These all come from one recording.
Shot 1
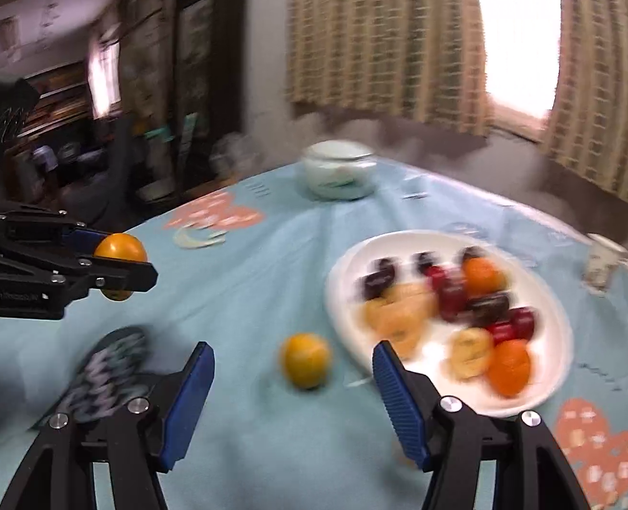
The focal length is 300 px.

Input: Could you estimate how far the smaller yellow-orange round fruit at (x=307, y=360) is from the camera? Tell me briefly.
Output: Looks like 20 cm.
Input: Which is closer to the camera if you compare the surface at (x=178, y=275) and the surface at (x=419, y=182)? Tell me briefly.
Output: The surface at (x=178, y=275), it seems.
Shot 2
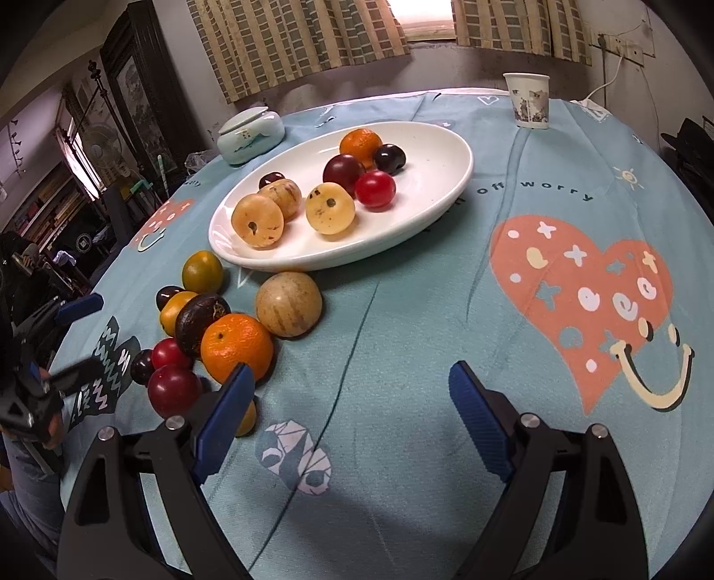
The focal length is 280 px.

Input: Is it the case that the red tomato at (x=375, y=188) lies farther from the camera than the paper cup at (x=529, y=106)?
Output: no
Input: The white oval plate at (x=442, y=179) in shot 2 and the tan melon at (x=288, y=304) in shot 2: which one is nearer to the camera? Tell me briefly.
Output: The tan melon is closer.
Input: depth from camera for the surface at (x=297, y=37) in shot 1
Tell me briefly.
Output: Approximately 106 cm.
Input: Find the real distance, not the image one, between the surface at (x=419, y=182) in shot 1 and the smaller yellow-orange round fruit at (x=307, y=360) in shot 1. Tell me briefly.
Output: About 51 cm.
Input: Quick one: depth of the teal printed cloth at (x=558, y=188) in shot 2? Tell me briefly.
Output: Roughly 18 cm.
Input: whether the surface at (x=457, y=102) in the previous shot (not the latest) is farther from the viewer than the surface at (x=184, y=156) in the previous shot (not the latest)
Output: no
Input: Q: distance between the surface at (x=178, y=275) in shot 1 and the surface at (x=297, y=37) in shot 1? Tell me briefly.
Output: Somewhere around 125 cm.
